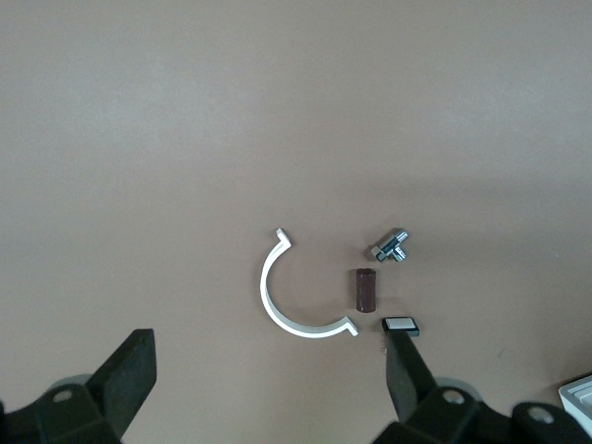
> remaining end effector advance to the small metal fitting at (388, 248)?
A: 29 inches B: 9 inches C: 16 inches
C
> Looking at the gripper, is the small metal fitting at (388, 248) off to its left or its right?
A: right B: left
A
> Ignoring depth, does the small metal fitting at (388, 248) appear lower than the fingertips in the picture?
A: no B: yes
A
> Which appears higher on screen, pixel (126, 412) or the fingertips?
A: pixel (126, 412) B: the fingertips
B
